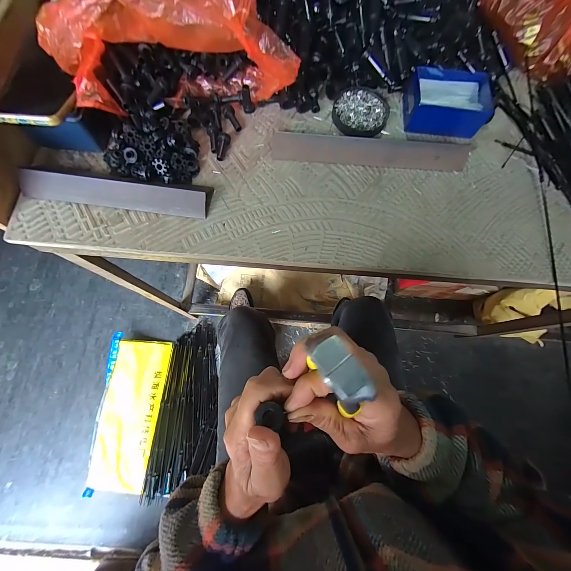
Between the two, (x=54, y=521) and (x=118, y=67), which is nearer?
(x=118, y=67)

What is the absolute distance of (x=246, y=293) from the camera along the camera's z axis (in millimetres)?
964

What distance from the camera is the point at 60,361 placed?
1.09 metres

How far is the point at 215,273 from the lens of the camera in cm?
106.8

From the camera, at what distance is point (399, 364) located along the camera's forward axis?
53.7 centimetres

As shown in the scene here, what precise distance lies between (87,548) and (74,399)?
0.49m

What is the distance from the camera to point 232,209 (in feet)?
1.21

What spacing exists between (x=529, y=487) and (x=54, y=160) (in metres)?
0.65

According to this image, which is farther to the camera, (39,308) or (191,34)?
(39,308)

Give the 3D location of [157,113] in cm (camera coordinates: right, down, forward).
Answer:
(-18.2, -24.4, 38.2)

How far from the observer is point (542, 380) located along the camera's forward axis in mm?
1119

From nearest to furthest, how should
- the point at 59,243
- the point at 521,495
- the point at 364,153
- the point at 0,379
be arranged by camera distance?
the point at 521,495 → the point at 59,243 → the point at 364,153 → the point at 0,379

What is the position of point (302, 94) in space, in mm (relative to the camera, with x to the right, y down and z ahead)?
(26, -288, 408)

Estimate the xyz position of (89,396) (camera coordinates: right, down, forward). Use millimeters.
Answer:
(-752, 424, 1034)

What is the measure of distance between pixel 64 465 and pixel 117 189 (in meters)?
1.18

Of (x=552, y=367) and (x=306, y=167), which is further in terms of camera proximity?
(x=552, y=367)

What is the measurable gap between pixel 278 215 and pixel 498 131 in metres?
0.40

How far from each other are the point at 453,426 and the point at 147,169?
0.45m

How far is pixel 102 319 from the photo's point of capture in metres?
1.13

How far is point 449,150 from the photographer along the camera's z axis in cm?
39.9

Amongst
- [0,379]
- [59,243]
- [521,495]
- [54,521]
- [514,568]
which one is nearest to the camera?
[514,568]

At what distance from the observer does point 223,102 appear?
0.41 meters

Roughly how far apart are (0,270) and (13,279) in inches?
3.71
